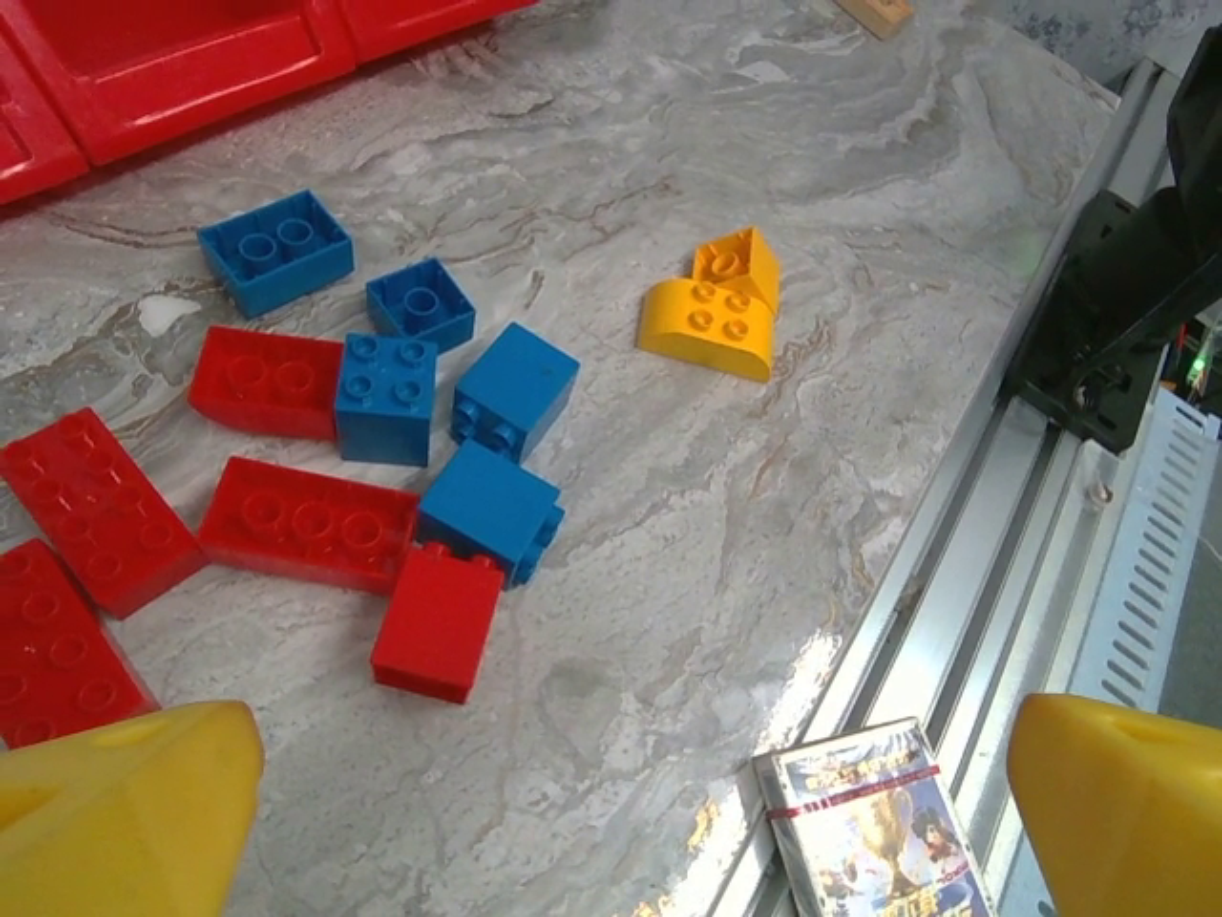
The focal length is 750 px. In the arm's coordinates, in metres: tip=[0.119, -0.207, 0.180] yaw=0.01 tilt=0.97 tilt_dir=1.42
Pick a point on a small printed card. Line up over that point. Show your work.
Small printed card: pixel (869, 831)
Going straight down, the gripper lands at: (505, 820)
Gap right in the image ≈ 0.118 m
Gap up in the image ≈ -0.002 m
Image right, in the arm's axes = (cos(yaw), sin(yaw)) = (cos(0.01), sin(0.01)) = (1.000, 0.010)
Image up, in the arm's axes = (-sin(yaw), cos(yaw)) = (-0.010, 1.000)
Move = gap right × image right + gap up × image up = 0.118 × (1.000, 0.010) + (-0.002) × (-0.010, 1.000) = (0.118, -0.001) m
New position = tip + move = (0.119, -0.207) + (0.118, -0.001) = (0.237, -0.208) m
Distance to move = √(0.118² + (-0.001)²) = 0.118 m
Already lined up (within 0.02 m)? 0.118 ≥ 0.02, so no
